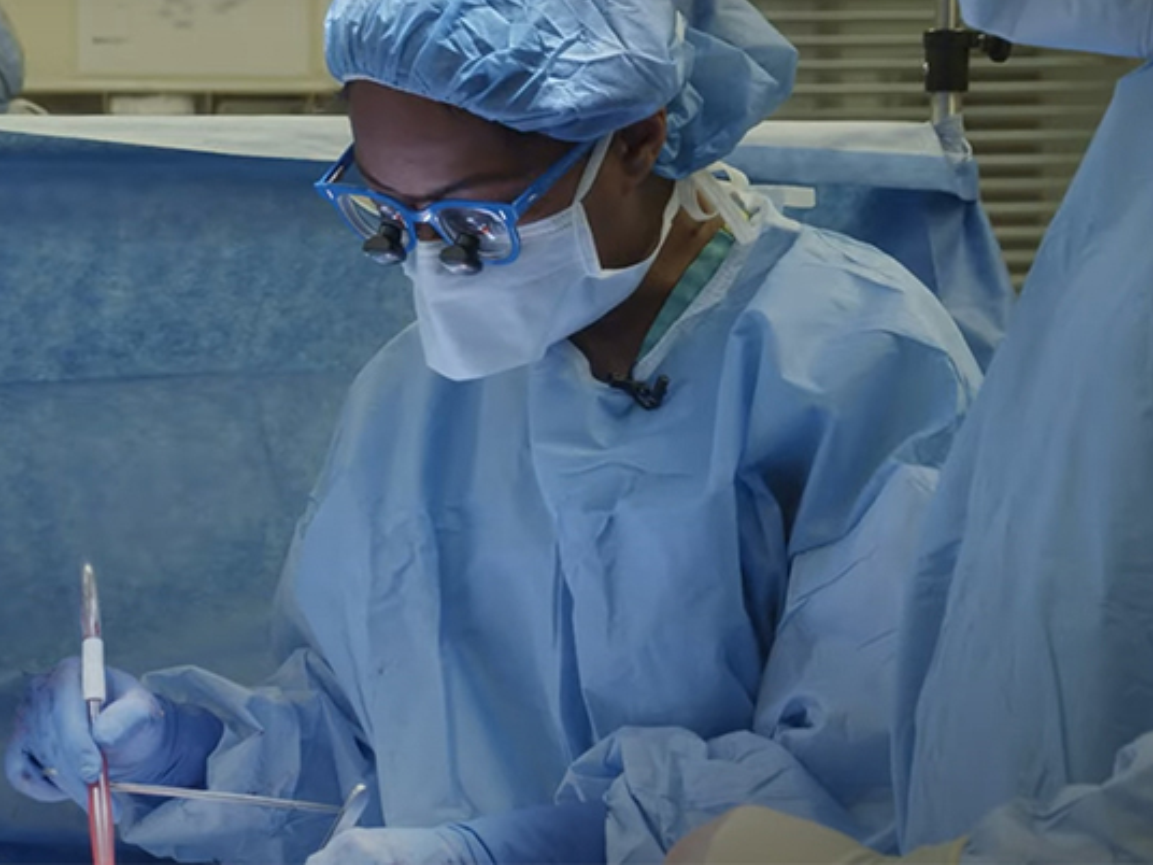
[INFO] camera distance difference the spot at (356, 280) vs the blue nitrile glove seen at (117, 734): 0.41 m.
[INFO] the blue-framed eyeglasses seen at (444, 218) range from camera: 1.49 m.
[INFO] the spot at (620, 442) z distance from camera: 1.53 m.
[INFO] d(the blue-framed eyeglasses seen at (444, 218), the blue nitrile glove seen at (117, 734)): 0.37 m.
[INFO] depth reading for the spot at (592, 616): 1.52 m.
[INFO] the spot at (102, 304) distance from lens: 1.96 m.
